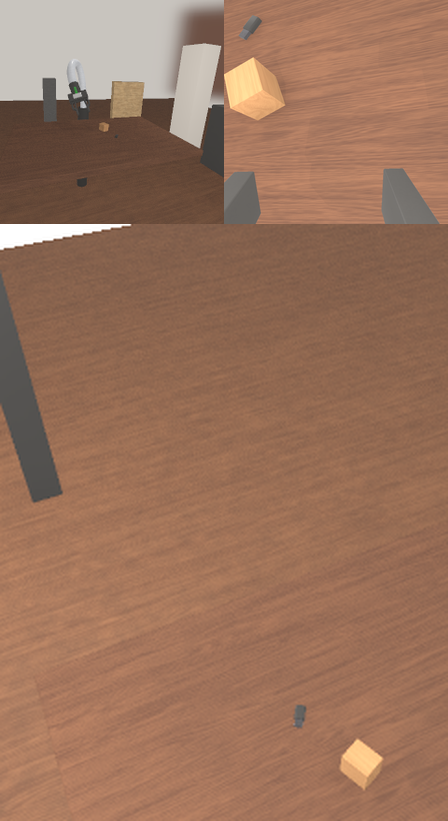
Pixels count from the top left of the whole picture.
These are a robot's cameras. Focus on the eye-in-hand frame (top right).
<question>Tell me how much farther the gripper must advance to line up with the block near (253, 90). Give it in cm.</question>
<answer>9.9 centimetres</answer>
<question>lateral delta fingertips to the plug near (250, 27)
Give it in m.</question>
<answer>0.106 metres left</answer>
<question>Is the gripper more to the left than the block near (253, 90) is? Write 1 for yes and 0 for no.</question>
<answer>0</answer>
